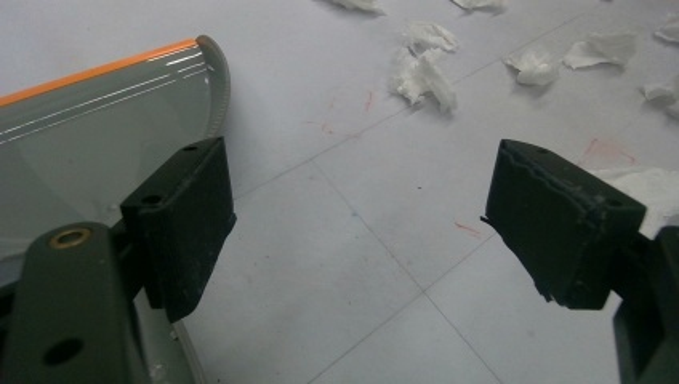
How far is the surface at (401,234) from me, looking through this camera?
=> 17.4cm
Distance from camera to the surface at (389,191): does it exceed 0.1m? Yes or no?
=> Yes
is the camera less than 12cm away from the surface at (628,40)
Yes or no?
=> No
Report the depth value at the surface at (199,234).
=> 8.5cm
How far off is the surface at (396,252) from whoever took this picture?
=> 16.9cm
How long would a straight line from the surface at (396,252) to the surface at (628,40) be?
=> 22.8cm
